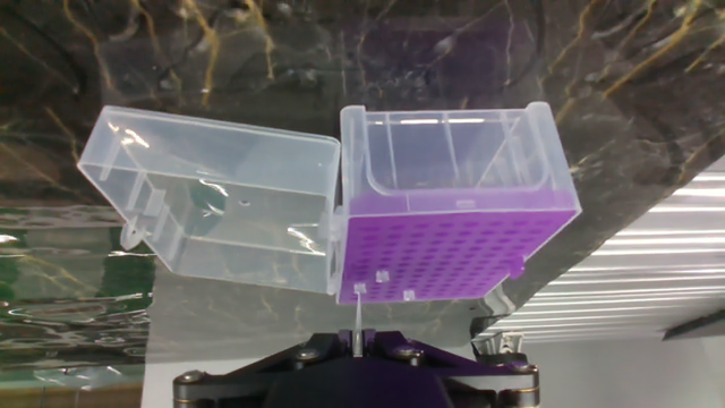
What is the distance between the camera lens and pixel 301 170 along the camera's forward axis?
17.4 centimetres

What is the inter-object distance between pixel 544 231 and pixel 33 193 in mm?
222

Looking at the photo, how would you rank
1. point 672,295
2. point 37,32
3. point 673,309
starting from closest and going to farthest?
1. point 37,32
2. point 672,295
3. point 673,309

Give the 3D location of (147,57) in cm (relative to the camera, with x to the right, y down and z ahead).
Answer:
(-6.7, -4.4, 15.8)

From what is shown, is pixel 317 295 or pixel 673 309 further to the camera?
pixel 673 309

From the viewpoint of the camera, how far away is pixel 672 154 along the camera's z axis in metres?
0.24

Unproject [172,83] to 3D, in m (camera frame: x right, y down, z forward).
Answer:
(-0.064, -0.038, 0.170)

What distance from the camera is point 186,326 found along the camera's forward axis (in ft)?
1.65

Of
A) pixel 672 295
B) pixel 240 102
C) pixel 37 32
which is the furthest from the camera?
pixel 672 295

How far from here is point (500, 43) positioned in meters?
0.16

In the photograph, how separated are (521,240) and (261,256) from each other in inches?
5.86

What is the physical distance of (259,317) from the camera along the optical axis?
49.3 cm

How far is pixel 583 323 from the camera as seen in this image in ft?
2.12

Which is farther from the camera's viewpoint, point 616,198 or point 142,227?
point 616,198

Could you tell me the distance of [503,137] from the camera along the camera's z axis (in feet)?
0.62

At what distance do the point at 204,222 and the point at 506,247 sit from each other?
157mm

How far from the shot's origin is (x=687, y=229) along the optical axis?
1.131 ft

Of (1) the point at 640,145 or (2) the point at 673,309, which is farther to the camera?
(2) the point at 673,309

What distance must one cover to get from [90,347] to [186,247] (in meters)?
0.37

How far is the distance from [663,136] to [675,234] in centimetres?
15.7

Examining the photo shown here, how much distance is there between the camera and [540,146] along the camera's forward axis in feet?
0.62

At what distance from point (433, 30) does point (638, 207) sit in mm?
209

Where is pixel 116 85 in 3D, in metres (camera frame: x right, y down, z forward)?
(-0.082, -0.037, 0.169)
